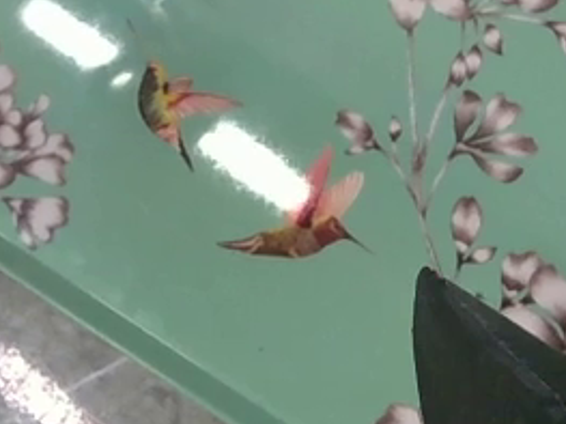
Q1. Point <203, 345> closer than 7 inches to the lens?
A1. Nope

Q2. Please tell me the depth of point <244, 106> as seen from the camera.
A2. Along the camera's viewing axis, point <244, 106> is 15.8 inches out.

Q3. How far does point <377, 1> lie from the point of view of this shot?
A3. Point <377, 1> is at a depth of 15.8 inches.

Q4. If I'm looking through this camera, how far away is point <431, 158>?
A4. Measured from the camera, point <431, 158> is 15.2 inches away.

Q5. Estimate how far from the lens point <41, 78> is.
A5. Point <41, 78> appears at a camera distance of 16.5 inches.

